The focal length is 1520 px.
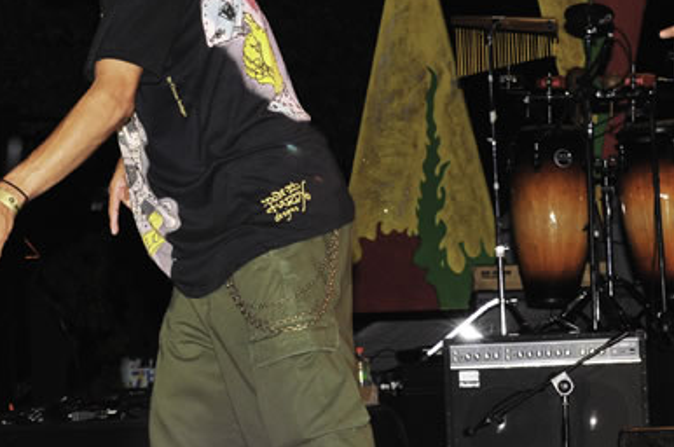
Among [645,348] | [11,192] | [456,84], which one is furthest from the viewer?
[456,84]

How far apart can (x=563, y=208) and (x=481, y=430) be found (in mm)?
1674

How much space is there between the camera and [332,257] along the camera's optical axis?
3023 millimetres

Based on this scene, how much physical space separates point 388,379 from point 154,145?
4930 mm

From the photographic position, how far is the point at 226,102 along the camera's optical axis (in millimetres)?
3026

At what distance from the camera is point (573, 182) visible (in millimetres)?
8130

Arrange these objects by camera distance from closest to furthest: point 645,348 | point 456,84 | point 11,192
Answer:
point 11,192, point 645,348, point 456,84

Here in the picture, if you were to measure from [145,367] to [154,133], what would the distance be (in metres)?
6.22

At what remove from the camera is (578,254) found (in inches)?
321

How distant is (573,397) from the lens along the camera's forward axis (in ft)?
22.2

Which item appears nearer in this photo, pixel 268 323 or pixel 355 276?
pixel 268 323

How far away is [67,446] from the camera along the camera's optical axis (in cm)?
664

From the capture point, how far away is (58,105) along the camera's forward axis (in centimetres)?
1036

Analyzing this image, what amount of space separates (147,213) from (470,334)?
4608mm

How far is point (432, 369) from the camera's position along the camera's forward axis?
7940 millimetres

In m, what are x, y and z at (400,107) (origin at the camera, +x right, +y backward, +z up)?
(0.38, -8.98, 0.69)

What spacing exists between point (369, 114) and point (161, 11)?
20.0 feet

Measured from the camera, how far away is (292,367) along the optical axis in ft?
9.50

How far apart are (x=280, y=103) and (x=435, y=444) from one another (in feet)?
16.4

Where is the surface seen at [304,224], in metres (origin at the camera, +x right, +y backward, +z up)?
(-0.06, -2.98, 0.00)

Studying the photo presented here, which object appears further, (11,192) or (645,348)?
(645,348)

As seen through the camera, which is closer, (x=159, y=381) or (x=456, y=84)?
(x=159, y=381)

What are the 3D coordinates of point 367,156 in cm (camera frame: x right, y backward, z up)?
(18, -903, 40)
